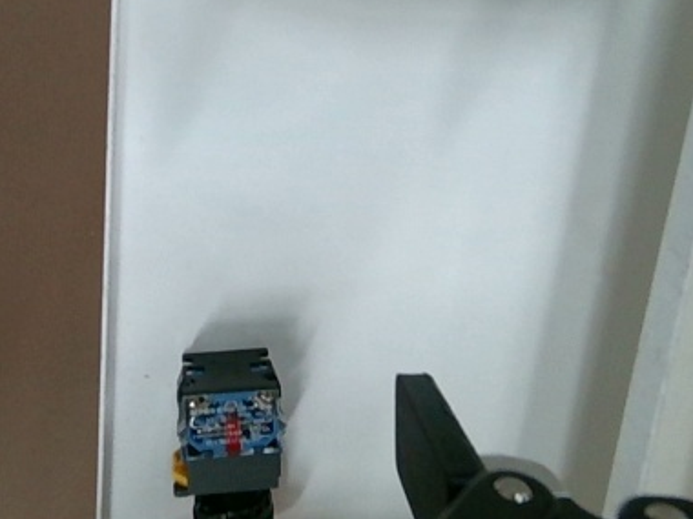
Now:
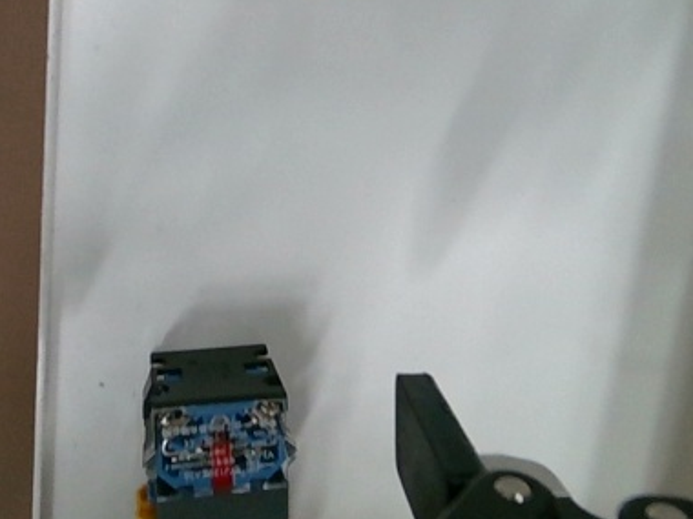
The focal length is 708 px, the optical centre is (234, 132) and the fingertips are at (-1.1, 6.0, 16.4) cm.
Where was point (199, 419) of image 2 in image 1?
[216, 403]
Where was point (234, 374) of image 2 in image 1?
[242, 371]
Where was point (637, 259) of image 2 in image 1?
[555, 276]
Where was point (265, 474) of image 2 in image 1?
[264, 442]
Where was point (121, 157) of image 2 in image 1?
[160, 214]
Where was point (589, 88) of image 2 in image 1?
[514, 150]
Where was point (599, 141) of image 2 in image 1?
[523, 189]
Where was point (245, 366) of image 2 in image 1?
[250, 365]
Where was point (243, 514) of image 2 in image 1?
[249, 470]
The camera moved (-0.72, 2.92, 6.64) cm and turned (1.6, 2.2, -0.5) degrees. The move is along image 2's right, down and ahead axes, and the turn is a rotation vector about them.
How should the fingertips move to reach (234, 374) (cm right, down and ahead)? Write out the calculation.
Same point in image 1: (242, 371)
Lens distortion: small
Corrected for the turn = (242, 371) rotated by (-1.6, -2.2, 0.5) degrees = (213, 393)
Shift in x = 213 - 234 = -21 px
Pixels from centre = 213 - 234 = -21 px
Depth = (focal length * move right - pixels from centre * move ahead) / shift = (708 * (-0.72) - (-21) * 6.64) / (-21) = (-509.76 - (-139.44)) / (-21) = -370.32 / (-21) = 17.6 cm
Right of the camera = (x - centre x) * depth / focal length = (234 - 234) * 17.6 / 708 = 0.0 cm
Down from the camera = (y - centre y) * depth / focal length = (374 - 132) * 17.6 / 708 = 6.0 cm
From the fingertips = (right, down, depth) - fingertips = (0.0, 6.0, 17.6) - (-1.1, 6.0, 16.4) = (1.1, 0.0, 1.2) cm
Would closing now pinch that exact spot? maybe
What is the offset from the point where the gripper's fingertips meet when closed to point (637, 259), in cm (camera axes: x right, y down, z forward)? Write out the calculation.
Same point in image 1: (555, 276)
Lens distortion: small
Corrected for the turn = (555, 276) rotated by (-1.6, -2.2, 0.5) degrees = (523, 297)
Shift in x = 523 - 637 = -114 px
Pixels from centre = 523 - 234 = 289 px
Depth = (focal length * move right - pixels from centre * move ahead) / shift = (708 * (-0.72) - 289 * 6.64) / (-114) = (-509.76 - 1918.96) / (-114) = -2428.72 / (-114) = 21.3 cm
Right of the camera ≈ 12.3 cm
Down from the camera ≈ 3.9 cm
From the fingertips = (right, down, depth) - fingertips = (12.3, 3.9, 21.3) - (-1.1, 6.0, 16.4) = (13.4, -2.1, 4.9) cm
Would closing now pinch that exact spot? no
